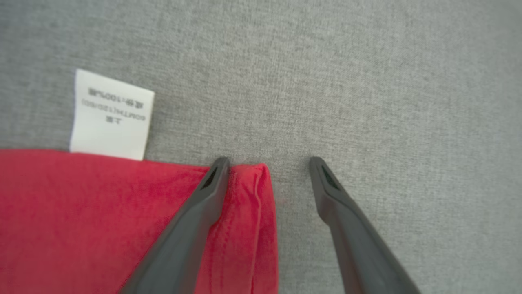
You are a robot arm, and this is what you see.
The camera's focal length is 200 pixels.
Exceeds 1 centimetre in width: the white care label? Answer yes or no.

yes

